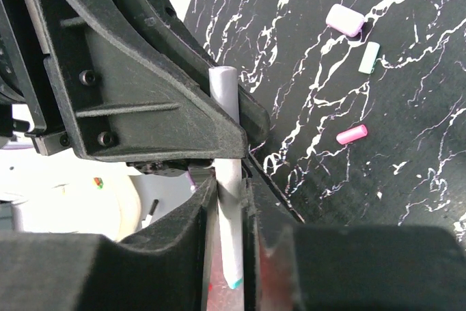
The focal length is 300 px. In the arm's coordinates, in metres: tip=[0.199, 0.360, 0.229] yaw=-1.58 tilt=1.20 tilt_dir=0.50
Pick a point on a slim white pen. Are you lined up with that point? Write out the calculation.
Slim white pen: pixel (222, 74)
Where the gripper would land if lowered straight down: (403, 177)
Gap right in the picture ≈ 0.023 m (measured parallel to the ground, though from here the point appears left of the landing spot)
Gap up in the picture ≈ 0.046 m
Picture right, in the arm's axes = (cos(yaw), sin(yaw)) = (cos(-1.58), sin(-1.58)) = (-0.009, -1.000)
Picture up, in the arm's axes = (-sin(yaw), cos(yaw)) = (1.000, -0.009)
Move = gap right × picture right + gap up × picture up = 0.023 × (-0.009, -1.000) + 0.046 × (1.000, -0.009) = (0.046, -0.023) m
Target = tip + move = (0.199, 0.360) + (0.046, -0.023) = (0.245, 0.337) m
Distance to move = √(0.046² + (-0.023)²) = 0.051 m
Lined up (within 0.02 m)? 0.051 ≥ 0.02, so no
